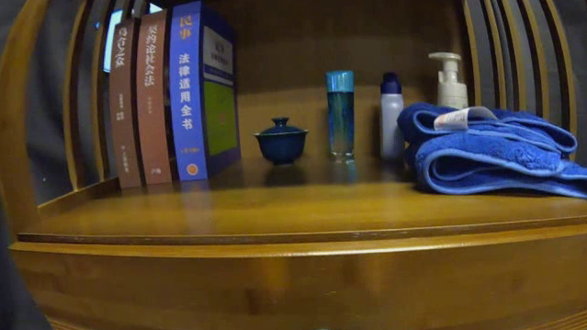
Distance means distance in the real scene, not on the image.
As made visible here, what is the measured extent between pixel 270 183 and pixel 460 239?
19.5 cm

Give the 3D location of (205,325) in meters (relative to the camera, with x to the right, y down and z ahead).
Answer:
(-0.056, 0.105, 0.148)

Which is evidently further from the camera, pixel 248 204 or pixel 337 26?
pixel 337 26

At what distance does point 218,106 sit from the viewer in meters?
0.404

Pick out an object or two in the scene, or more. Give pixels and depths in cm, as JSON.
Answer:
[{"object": "table", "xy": [303, 215], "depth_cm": 18.3}]

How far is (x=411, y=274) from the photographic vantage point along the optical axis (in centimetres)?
13.3

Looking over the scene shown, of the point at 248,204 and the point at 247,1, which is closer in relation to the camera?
the point at 248,204

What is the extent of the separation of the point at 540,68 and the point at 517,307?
12.15 inches

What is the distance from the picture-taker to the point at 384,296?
13.5 cm

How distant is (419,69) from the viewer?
0.464 meters

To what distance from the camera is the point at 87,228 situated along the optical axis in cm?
18.9

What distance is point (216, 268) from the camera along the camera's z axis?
14.3 cm

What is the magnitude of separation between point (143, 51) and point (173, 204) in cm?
24.3

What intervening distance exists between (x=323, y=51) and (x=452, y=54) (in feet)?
0.679

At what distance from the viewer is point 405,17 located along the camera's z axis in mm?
454

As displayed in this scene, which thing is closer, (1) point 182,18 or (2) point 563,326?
(2) point 563,326

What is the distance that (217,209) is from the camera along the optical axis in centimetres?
21.2

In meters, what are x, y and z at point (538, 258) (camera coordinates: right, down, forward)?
(0.141, 0.055, 0.123)
